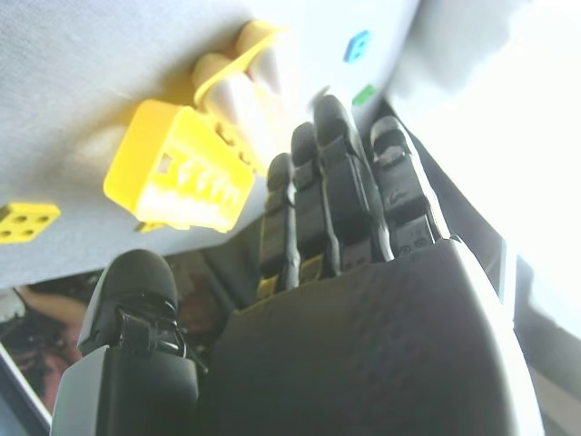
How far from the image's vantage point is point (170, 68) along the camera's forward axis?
0.216 metres

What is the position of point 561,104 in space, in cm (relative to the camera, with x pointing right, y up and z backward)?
(37.7, 19.3, -44.1)

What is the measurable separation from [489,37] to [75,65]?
52.1cm

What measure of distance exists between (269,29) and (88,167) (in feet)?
0.597

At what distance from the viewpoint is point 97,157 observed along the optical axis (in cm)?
24.2

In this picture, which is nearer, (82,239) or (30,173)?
(30,173)

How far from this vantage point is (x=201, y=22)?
0.202m

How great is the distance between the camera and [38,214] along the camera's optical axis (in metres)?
0.241

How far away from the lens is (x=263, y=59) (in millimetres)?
226

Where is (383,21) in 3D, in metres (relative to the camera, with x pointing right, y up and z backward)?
(0.096, 0.279, -0.393)

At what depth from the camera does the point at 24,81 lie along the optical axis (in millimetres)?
155

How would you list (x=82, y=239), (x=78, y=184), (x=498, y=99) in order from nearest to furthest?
1. (x=78, y=184)
2. (x=82, y=239)
3. (x=498, y=99)

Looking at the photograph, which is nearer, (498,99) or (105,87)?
(105,87)

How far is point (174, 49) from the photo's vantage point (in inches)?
8.08

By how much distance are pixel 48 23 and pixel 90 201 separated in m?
0.181

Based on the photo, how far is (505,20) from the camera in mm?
411

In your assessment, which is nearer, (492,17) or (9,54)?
(9,54)

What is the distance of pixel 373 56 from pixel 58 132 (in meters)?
0.427

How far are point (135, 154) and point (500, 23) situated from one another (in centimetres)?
50.6

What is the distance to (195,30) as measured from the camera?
0.204 metres

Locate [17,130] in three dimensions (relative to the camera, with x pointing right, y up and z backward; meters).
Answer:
(-0.177, 0.062, -0.176)

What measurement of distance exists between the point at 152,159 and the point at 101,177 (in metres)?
0.099

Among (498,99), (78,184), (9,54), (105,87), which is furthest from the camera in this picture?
(498,99)
